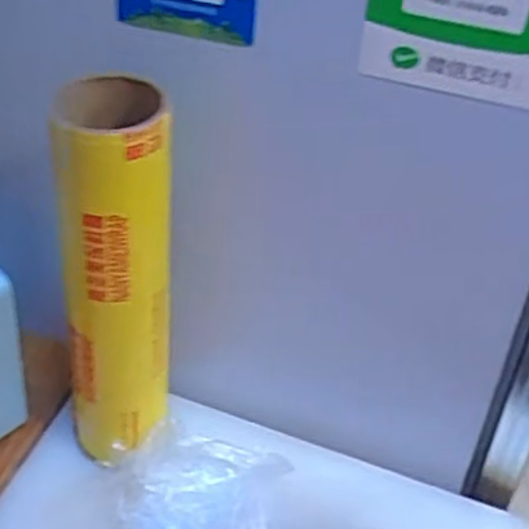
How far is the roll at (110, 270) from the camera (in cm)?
62.8
